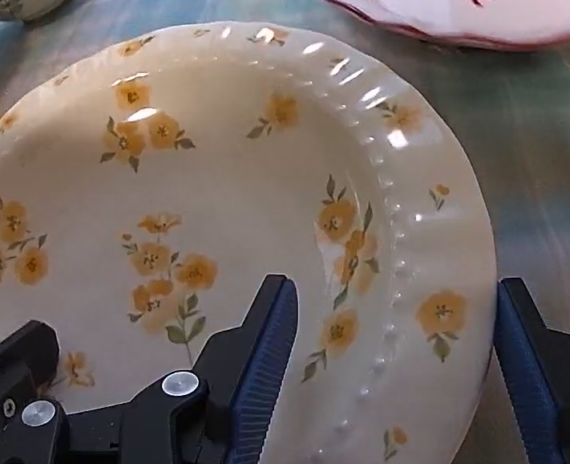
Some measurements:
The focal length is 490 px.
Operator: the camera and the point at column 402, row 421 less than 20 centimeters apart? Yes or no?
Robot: Yes
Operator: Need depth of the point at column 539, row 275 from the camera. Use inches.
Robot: 5.5
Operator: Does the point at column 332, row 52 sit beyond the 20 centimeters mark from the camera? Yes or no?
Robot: No
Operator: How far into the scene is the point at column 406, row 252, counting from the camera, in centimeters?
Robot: 11.8
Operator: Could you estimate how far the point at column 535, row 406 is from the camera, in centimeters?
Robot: 7.8
